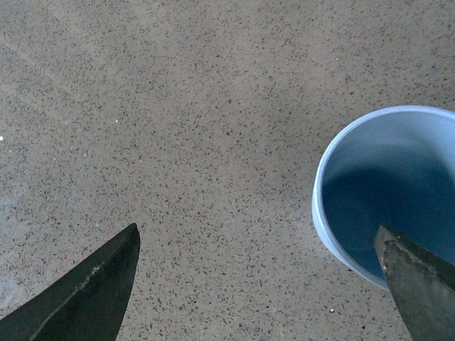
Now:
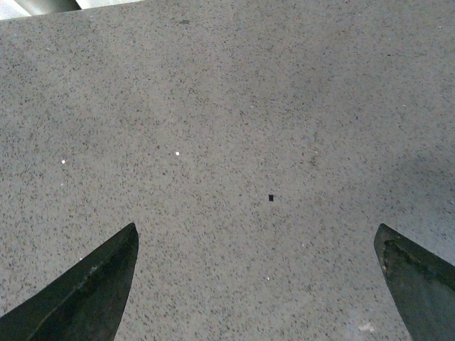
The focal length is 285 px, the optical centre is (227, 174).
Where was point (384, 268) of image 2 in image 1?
on the gripper
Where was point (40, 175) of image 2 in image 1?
[100, 108]
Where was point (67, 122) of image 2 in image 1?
[142, 59]
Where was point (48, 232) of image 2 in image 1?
[89, 170]
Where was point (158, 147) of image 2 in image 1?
[230, 102]
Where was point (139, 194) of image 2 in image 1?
[193, 151]
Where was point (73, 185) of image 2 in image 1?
[127, 126]
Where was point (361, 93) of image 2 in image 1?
out of view
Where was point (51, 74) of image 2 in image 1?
[141, 8]
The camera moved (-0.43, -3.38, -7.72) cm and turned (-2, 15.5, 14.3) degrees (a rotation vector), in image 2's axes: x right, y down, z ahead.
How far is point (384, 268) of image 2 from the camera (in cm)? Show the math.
Same point in image 1: it moves with the camera, so can't triangulate
Depth by eye: about 9.4 cm
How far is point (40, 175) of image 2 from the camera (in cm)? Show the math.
Same point in image 1: (100, 108)
Lens distortion: small
Without the rotation = (100, 108) rotated by (2, -15.5, -14.3) degrees = (-27, 135)
Disparity in x = -27 - 40 = -67 px
Pixels from centre = -27 - 227 = -254 px
Depth = (focal length * move right - pixels from centre * move ahead) / disparity = (285 * (-0.43) - (-254) * (-7.72)) / (-67) = (-122.55 - 1960.88) / (-67) = -2083.43 / (-67) = 31.1 cm
